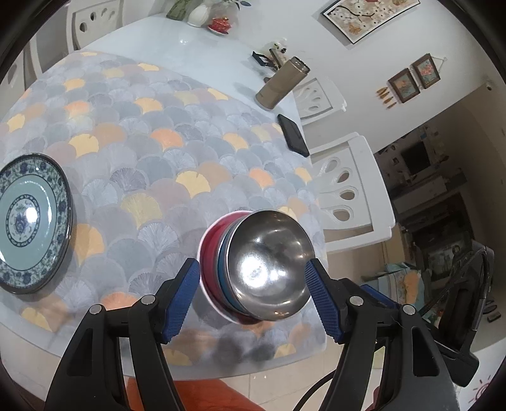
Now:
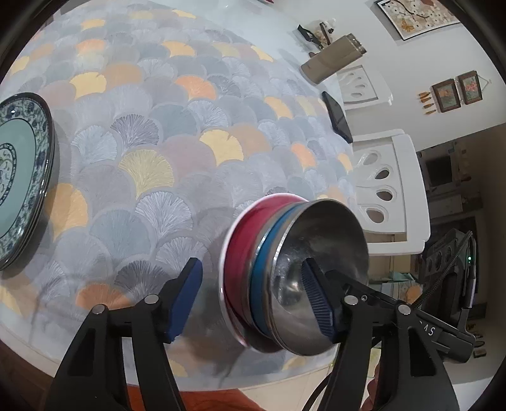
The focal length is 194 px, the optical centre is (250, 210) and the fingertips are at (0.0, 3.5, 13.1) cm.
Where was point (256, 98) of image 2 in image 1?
[215, 137]
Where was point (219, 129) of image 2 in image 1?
[189, 170]
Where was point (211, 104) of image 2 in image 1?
[180, 150]
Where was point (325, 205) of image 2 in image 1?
[262, 215]
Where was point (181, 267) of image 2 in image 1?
[176, 272]
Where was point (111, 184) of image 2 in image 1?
[117, 220]
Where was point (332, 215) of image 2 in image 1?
[273, 220]
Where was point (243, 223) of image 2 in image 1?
[209, 238]
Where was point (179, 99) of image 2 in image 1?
[155, 150]
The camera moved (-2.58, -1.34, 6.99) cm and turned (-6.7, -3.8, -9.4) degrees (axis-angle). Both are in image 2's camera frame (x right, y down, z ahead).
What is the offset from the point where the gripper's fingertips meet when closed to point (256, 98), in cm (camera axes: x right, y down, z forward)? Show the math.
Same point in image 1: (215, 137)
Lens distortion: too large to triangulate
Estimated depth: about 26.3 cm
Right of the camera: about 0.9 cm
Down from the camera: about -17.3 cm
Offset = (right, down, depth) - fingertips = (0.9, -17.3, 26.3) - (0.0, 3.5, 13.1) = (0.9, -20.8, 13.2) cm
Between the fingers? no
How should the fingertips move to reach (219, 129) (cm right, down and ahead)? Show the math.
Same point in image 1: (189, 170)
Lens distortion: small
Corrected for the turn = (189, 170) rotated by (6.7, 3.8, 9.4) degrees = (210, 138)
Parallax in x = 210 - 219 = -9 px, too small to triangulate
Estimated depth: about 21.5 cm
Right of the camera: about -3.7 cm
Down from the camera: about -9.7 cm
Offset = (right, down, depth) - fingertips = (-3.7, -9.7, 21.5) - (0.0, 3.5, 13.1) = (-3.7, -13.2, 8.4) cm
Between the fingers? no
